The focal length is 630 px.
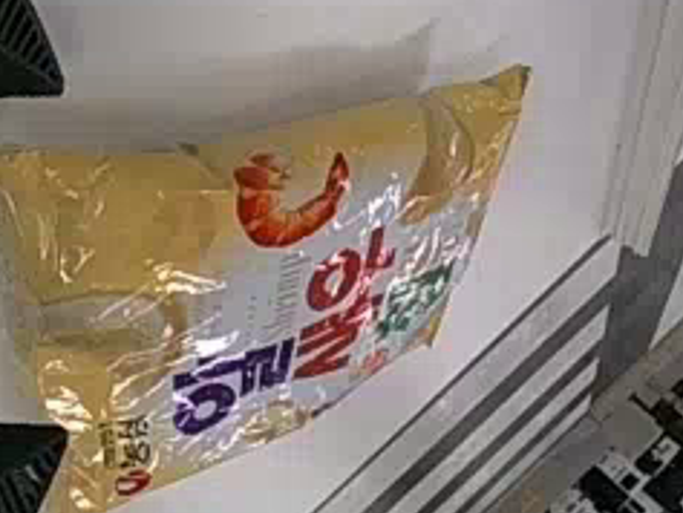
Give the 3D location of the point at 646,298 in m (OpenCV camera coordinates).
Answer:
(2.190, 0.302, 4.696)

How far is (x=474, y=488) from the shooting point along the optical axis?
16.370 ft

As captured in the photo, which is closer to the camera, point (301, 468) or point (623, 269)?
point (301, 468)

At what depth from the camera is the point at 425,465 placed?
370.6 centimetres

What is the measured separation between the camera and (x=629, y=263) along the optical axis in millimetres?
3827

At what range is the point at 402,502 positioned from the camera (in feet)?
12.726

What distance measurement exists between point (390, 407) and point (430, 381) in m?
0.050

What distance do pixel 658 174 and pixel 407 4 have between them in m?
0.329

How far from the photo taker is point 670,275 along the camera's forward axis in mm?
4751

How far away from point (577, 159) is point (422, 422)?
2.809 meters

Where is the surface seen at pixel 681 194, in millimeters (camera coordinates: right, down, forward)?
(1874, -344, 3619)

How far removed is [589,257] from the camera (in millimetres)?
3263

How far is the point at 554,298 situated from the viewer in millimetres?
3294

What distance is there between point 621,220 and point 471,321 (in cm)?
18.5

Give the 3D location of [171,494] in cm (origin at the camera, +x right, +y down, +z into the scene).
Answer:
(-11.3, 15.8, 40.7)

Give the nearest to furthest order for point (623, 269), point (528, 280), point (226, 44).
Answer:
point (226, 44), point (528, 280), point (623, 269)

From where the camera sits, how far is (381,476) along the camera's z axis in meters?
3.297

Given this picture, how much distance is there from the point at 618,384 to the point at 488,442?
243.1cm

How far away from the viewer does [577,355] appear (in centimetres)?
444.2

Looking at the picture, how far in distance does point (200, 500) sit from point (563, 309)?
3.347 metres

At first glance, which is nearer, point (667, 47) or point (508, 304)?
point (667, 47)

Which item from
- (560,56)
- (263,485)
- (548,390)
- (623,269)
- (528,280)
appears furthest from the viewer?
(548,390)

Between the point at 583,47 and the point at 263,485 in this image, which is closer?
the point at 583,47
